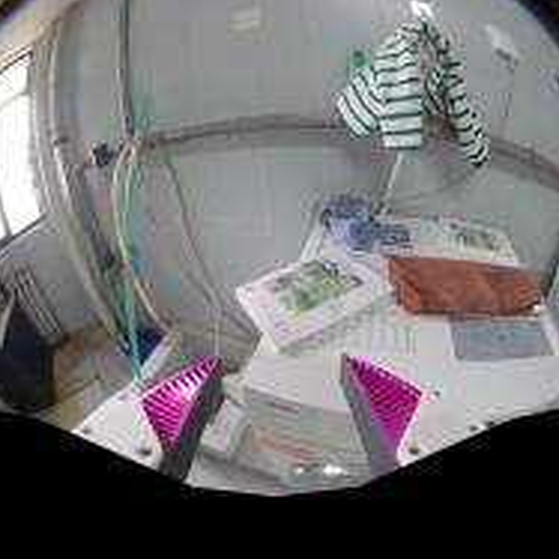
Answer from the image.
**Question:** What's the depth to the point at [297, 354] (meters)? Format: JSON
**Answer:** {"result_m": 0.350}

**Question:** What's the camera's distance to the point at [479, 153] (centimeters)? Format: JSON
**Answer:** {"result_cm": 40.1}

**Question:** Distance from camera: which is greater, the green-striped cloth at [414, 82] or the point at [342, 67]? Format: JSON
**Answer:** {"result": "point at [342, 67]"}

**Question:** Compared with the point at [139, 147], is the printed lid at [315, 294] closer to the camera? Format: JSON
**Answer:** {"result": true}

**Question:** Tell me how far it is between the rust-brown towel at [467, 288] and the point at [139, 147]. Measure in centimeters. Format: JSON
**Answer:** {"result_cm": 99.1}

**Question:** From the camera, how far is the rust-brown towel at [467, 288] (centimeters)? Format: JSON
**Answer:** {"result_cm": 40.0}

